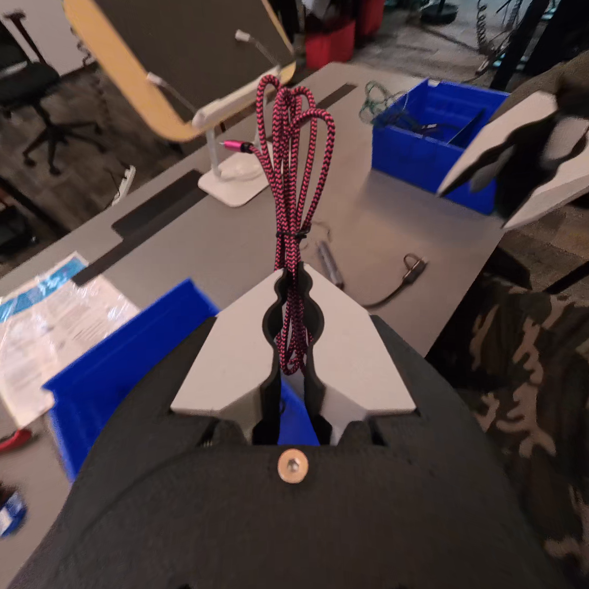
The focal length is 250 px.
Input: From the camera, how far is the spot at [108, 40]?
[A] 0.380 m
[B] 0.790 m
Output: [A]
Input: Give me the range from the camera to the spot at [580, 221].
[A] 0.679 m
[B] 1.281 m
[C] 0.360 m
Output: [B]
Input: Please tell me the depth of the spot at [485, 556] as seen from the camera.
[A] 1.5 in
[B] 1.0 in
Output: [A]
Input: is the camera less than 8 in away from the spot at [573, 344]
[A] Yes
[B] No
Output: [B]
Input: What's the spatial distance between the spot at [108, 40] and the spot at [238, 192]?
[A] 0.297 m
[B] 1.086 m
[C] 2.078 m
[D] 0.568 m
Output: [A]
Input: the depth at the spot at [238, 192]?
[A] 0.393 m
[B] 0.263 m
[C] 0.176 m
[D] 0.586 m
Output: [D]
